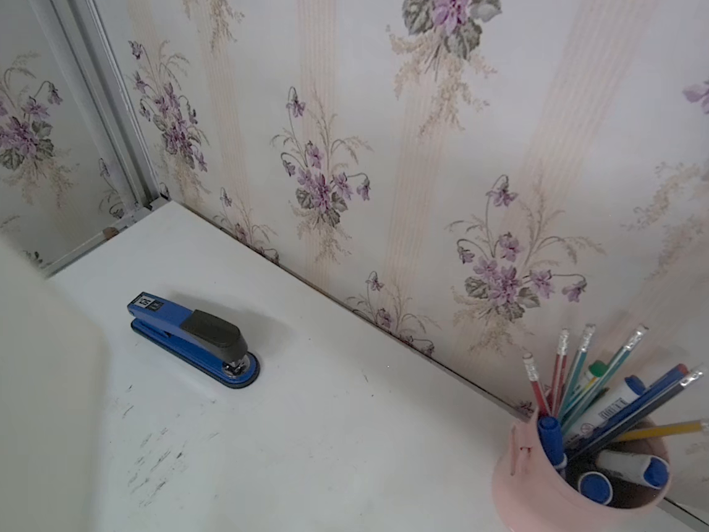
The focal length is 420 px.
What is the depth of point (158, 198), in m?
0.634
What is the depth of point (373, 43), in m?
0.321
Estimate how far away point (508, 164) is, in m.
0.318
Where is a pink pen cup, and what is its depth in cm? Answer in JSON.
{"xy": [551, 518], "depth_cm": 31.0}
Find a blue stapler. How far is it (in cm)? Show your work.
Location: (193, 334)
Opposite edges: (135, 298), (258, 372)
Apparent size = √((258 - 135)² + (372 - 298)²) = 144 px
Real size ≈ 15.1 cm
Distance = focal length × real size / apparent size = 420 × 15.1 / 144 = 44.0 cm
